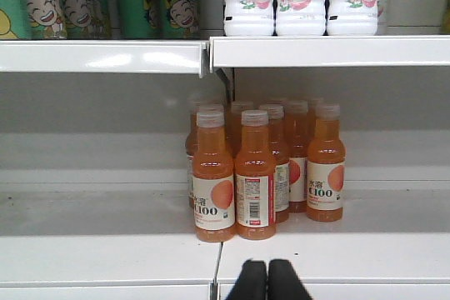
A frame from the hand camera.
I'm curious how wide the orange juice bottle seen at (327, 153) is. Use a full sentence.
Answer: Measured across, the orange juice bottle seen at (327, 153) comes to 5.9 cm.
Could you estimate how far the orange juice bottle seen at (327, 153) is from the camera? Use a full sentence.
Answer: The orange juice bottle seen at (327, 153) sits 67.7 cm from the camera.
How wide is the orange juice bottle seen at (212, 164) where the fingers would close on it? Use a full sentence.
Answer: The width of the orange juice bottle seen at (212, 164) is 5.8 cm.
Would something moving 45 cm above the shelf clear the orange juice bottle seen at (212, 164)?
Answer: Yes.
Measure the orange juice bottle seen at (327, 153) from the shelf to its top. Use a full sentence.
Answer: In this pose, the height of the orange juice bottle seen at (327, 153) is 18.8 cm.
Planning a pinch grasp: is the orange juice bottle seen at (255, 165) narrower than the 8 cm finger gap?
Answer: Yes.
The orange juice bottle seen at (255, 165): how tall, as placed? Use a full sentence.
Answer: The orange juice bottle seen at (255, 165) rises 19.0 cm from the shelf.
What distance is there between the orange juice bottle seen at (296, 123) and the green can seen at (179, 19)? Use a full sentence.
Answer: Taking depth into account, the orange juice bottle seen at (296, 123) and the green can seen at (179, 19) are 25.6 cm apart.
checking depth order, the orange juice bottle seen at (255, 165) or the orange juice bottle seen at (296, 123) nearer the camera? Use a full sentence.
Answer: Of the orange juice bottle seen at (255, 165) and the orange juice bottle seen at (296, 123), the one in front from the camera's view is the orange juice bottle seen at (255, 165).
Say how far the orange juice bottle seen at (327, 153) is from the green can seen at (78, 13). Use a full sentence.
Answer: Measured point to point, the orange juice bottle seen at (327, 153) and the green can seen at (78, 13) are 42.5 cm apart.
